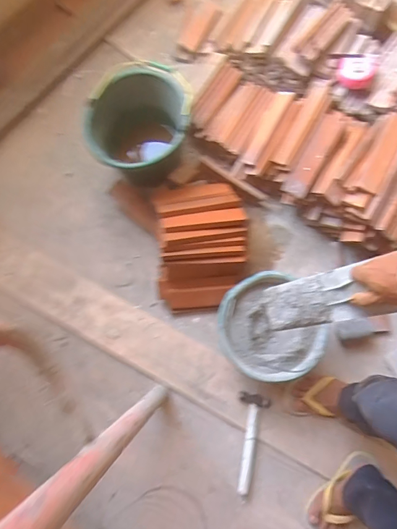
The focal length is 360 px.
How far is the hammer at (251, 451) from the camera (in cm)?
99.3
